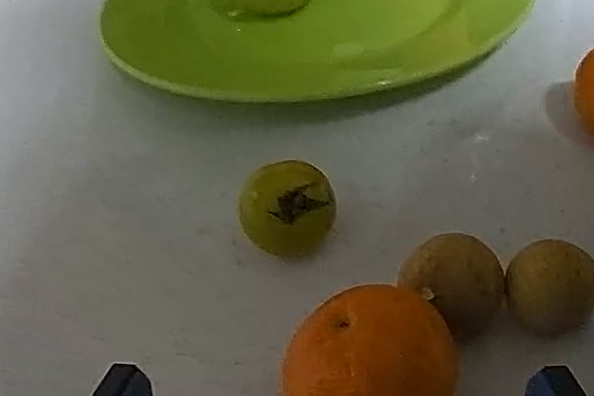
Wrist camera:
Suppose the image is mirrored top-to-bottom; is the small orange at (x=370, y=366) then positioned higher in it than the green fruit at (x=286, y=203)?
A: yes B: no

A

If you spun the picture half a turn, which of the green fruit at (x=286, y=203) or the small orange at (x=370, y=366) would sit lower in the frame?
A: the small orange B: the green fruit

B

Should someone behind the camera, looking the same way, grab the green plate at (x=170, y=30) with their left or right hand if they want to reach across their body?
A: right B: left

A

